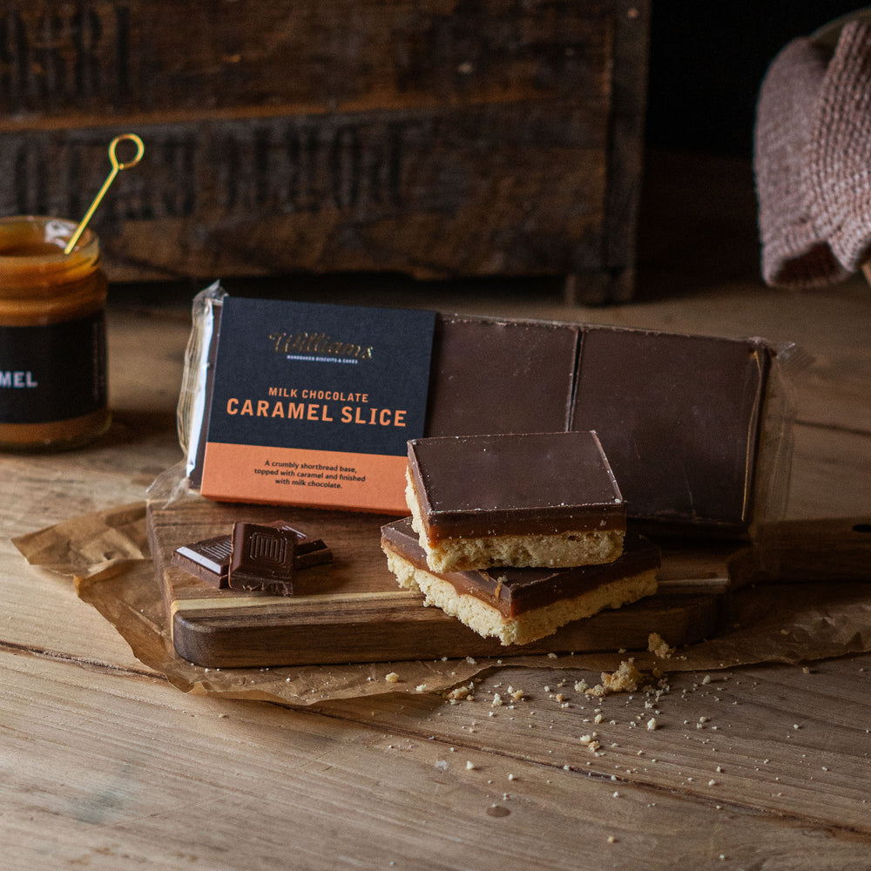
The estimated depth of the wooden serving board from the camera is 22.1 inches.
The depth of the chocolate square at (262, 558) is 22.2 inches.
Point (693, 313) appears at a camera distance of 35.9 inches.
For the crumb at (618, 680) versus the gold cocktail pick, closer to the camera is the crumb.
The chocolate topped caramel slice at (523, 589) is at a depth of 21.1 inches.
Point (720, 665) appears at a camera distance of 22.3 inches.
From the chocolate square at (262, 558) to the crumb at (618, 680) it is 4.9 inches.
